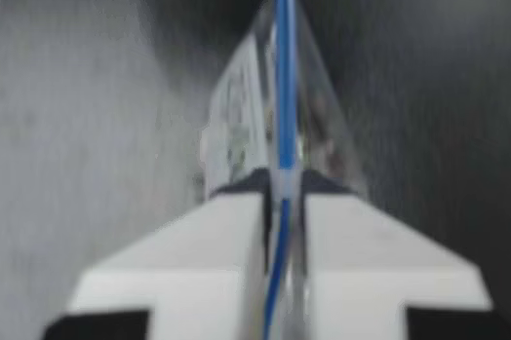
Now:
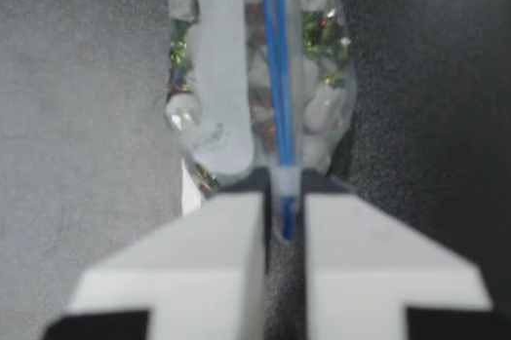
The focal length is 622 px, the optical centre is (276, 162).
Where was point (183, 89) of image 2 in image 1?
hidden
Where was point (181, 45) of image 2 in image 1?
hidden
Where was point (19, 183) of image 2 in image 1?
out of view
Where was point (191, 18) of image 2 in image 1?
hidden
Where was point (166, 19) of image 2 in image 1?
hidden
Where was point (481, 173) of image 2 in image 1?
out of view
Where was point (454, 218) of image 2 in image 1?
out of view
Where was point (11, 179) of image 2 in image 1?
out of view
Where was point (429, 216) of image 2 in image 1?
out of view
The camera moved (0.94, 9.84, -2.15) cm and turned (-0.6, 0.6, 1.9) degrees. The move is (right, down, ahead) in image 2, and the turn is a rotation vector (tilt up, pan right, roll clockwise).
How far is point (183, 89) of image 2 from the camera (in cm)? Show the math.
In image 1: hidden, so can't triangulate
Estimated depth ≈ 28.7 cm
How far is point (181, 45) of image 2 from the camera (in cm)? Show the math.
In image 1: hidden, so can't triangulate
Estimated depth ≈ 29.8 cm
